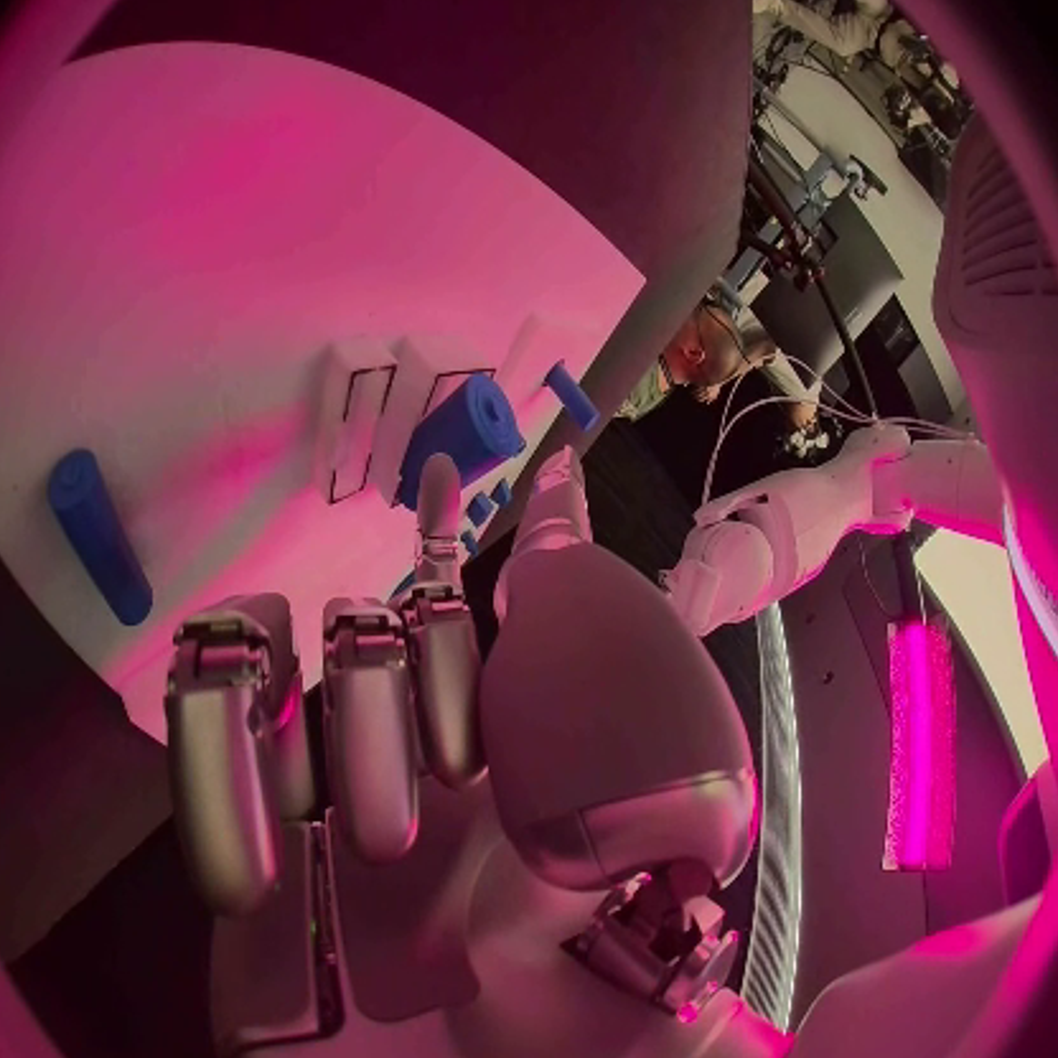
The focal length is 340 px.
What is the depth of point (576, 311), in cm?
19.9
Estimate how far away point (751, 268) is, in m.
0.793
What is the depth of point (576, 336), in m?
0.220
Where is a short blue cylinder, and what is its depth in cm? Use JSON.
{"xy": [464, 428], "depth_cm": 12.0}
